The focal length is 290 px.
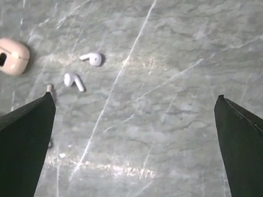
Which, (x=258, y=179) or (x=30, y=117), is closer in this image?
(x=258, y=179)

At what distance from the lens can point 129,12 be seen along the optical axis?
1.159ft

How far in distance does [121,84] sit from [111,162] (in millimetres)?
96

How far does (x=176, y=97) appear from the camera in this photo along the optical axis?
33.6 cm

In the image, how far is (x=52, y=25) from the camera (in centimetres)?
38.6

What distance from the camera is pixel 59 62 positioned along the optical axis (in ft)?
1.25

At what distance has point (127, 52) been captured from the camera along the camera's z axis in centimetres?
35.4

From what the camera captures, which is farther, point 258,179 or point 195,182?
point 195,182

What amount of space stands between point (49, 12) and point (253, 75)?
0.28 meters

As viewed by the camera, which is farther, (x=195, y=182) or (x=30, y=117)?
(x=195, y=182)

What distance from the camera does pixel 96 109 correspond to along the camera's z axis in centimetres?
36.6

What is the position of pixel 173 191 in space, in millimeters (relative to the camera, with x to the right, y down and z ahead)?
(49, 106, 337)

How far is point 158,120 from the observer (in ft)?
1.12

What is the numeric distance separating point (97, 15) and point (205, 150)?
215 millimetres

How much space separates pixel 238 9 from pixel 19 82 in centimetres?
30.4

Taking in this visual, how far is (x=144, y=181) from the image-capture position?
13.67 inches

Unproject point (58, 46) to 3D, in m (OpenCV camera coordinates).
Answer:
(-0.099, -0.071, 0.383)
